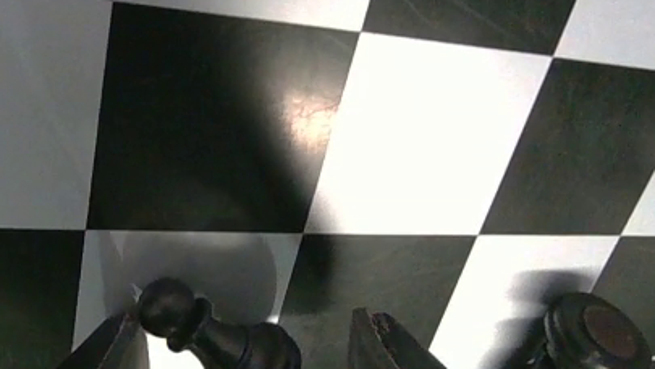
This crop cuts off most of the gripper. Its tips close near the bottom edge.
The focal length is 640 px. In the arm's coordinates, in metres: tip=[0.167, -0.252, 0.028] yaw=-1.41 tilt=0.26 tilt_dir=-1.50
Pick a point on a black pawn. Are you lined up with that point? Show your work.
Black pawn: pixel (251, 361)
Where the gripper would land: (249, 351)
Offset right in the picture ≈ 0.000 m
Offset up in the picture ≈ 0.001 m
Picture right, in the arm's axes = (cos(yaw), sin(yaw)) = (cos(-1.41), sin(-1.41)) = (0.160, -0.987)
Picture up, in the arm's axes = (-sin(yaw), cos(yaw)) = (0.987, 0.160)
Move = offset right · picture right + offset up · picture up = 0.000 · (0.160, -0.987) + 0.001 · (0.987, 0.160) = (0.001, 0.000) m
New position = tip + move = (0.167, -0.252) + (0.001, 0.000) = (0.168, -0.252) m
Length of the move = √(0.001² + 0.000²) = 0.001 m
Lined up (within 0.02 m)? 0.001 < 0.02, so yes
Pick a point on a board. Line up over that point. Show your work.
Board: pixel (312, 25)
Where the gripper would land: (249, 351)
Offset right in the picture ≈ 0.010 m
Offset up in the picture ≈ 0.049 m
Picture right, in the arm's axes = (cos(yaw), sin(yaw)) = (cos(-1.41), sin(-1.41)) = (0.160, -0.987)
Picture up, in the arm's axes = (-sin(yaw), cos(yaw)) = (0.987, 0.160)
Move = offset right · picture right + offset up · picture up = 0.010 · (0.160, -0.987) + 0.049 · (0.987, 0.160) = (0.050, -0.002) m
New position = tip + move = (0.167, -0.252) + (0.050, -0.002) = (0.217, -0.254) m
Length of the move = √(0.050² + (-0.002)²) = 0.050 m
Lined up before the move (within 0.02 m)? 0.050 ≥ 0.02, so no
